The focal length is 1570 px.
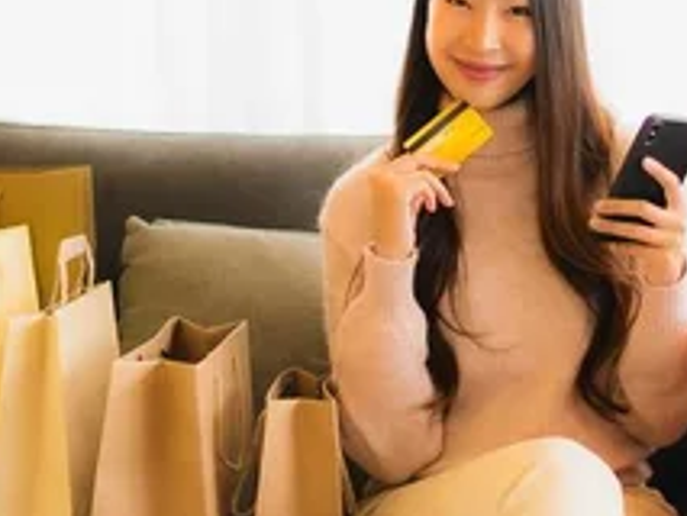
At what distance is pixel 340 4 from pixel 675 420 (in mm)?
1037

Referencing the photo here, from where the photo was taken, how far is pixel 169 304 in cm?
211

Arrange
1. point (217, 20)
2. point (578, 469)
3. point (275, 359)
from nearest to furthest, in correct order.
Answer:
point (578, 469), point (275, 359), point (217, 20)

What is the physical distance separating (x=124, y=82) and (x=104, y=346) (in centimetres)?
84

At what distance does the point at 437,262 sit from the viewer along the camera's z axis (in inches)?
73.7

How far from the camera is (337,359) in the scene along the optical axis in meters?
1.80

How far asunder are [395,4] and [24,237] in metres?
0.81

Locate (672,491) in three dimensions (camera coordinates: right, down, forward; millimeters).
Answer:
(436, 310, 2077)

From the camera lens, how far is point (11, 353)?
5.78 ft

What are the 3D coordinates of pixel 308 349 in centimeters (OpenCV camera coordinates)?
(-4, 12, 210)

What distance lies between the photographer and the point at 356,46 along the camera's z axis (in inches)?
101

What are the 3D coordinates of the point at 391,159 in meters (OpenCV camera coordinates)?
(0.06, -0.12, 1.87)

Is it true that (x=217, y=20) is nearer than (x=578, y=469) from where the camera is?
No

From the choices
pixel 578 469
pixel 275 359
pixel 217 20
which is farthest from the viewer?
pixel 217 20

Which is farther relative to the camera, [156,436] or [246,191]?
[246,191]

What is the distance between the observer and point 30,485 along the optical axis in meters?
1.78

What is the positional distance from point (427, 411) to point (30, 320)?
0.45 meters

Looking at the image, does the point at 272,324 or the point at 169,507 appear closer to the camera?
the point at 169,507

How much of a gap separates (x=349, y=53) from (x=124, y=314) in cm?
66

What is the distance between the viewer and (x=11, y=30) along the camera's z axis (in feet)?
8.69

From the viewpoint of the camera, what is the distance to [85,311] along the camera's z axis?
6.12 ft

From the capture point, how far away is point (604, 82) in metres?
2.55

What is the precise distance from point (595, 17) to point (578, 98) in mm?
747
